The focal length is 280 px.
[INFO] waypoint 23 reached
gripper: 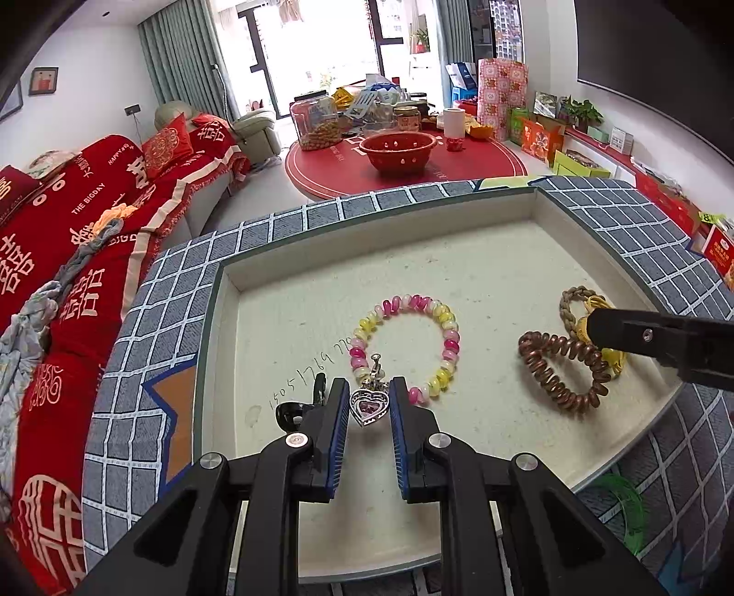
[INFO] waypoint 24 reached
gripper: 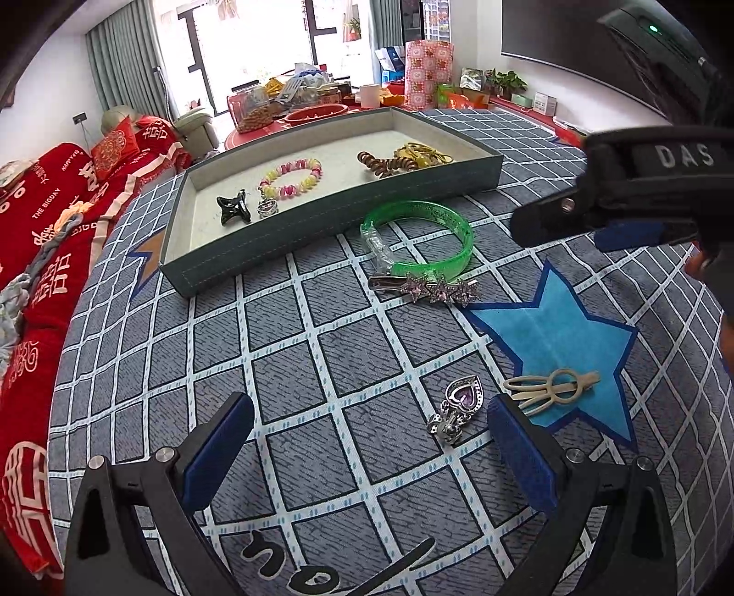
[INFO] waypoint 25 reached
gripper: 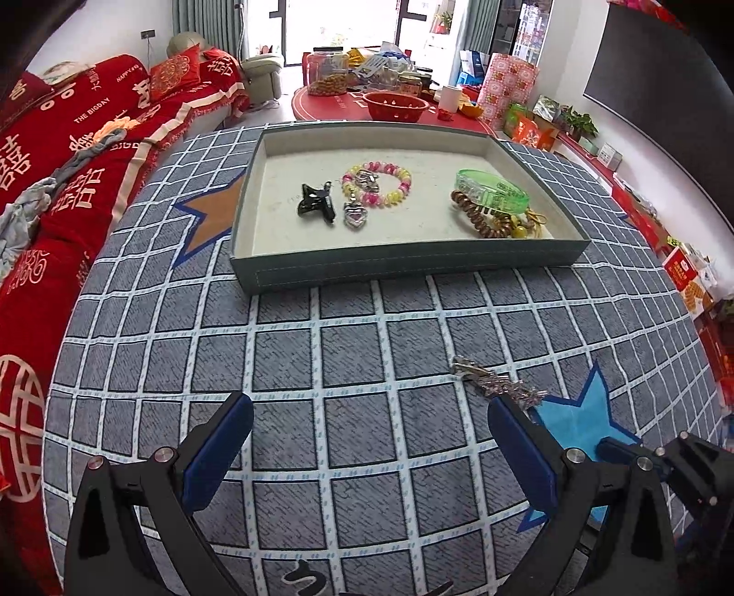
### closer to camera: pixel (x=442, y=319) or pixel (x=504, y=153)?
pixel (x=442, y=319)

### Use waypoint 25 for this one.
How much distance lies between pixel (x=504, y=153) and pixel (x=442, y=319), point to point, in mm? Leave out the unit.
300

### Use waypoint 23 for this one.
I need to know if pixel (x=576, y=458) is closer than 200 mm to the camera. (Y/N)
Y

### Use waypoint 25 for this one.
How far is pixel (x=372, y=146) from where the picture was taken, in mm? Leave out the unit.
351

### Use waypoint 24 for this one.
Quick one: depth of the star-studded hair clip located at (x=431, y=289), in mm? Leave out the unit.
154

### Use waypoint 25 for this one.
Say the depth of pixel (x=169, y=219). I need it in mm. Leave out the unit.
278

